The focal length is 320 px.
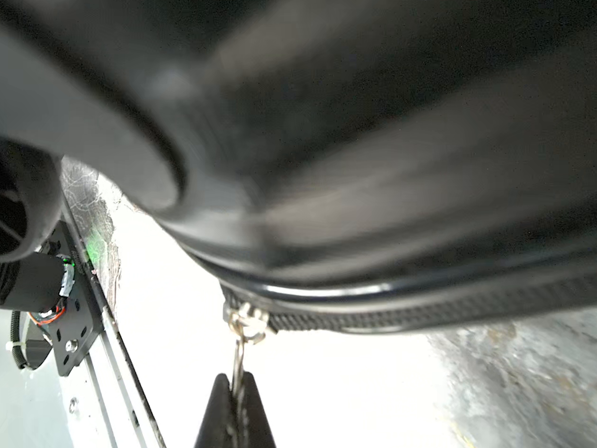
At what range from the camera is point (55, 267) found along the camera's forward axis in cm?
32.2

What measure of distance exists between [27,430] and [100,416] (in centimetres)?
13.7

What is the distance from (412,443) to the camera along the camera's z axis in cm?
16.4

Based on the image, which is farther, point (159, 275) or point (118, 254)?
point (118, 254)

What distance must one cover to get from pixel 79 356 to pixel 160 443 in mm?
138

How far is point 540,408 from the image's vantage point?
0.150 meters

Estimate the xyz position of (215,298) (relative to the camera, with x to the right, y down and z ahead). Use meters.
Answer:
(-0.066, 0.054, 0.242)

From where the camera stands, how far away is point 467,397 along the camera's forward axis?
0.527 feet

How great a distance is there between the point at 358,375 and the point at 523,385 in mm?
69

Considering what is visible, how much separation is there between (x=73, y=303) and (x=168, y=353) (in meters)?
0.159

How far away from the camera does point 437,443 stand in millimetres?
160

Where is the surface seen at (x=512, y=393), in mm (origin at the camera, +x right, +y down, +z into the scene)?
(87, 66, 155)

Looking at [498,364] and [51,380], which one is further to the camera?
[51,380]

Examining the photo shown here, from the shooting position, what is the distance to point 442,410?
0.163m

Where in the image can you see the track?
(435,314)

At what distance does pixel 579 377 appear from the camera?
0.485ft

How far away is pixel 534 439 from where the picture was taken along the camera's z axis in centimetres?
14.8

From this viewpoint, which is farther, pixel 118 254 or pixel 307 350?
pixel 118 254
